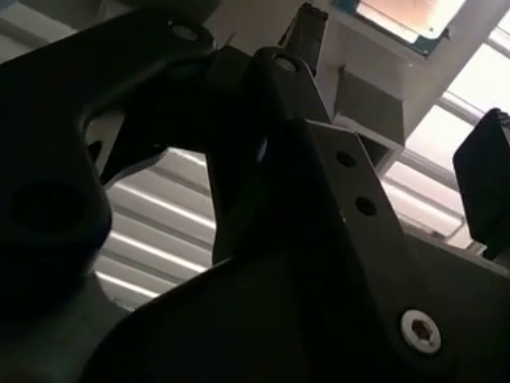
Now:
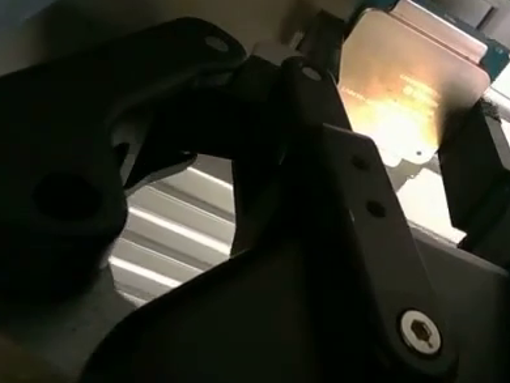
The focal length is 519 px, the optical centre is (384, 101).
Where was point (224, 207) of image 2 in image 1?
hidden
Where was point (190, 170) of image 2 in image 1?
hidden
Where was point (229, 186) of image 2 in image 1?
hidden
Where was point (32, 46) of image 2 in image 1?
out of view
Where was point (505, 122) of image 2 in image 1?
out of view
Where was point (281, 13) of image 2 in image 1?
out of view
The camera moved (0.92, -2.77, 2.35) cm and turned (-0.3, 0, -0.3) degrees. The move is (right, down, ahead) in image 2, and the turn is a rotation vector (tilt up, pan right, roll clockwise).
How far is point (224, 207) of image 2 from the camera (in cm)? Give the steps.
Same point in image 1: hidden, so can't triangulate
Estimated depth ≈ 24.5 cm
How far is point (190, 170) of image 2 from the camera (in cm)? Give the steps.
Same point in image 1: hidden, so can't triangulate
Estimated depth ≈ 23.3 cm
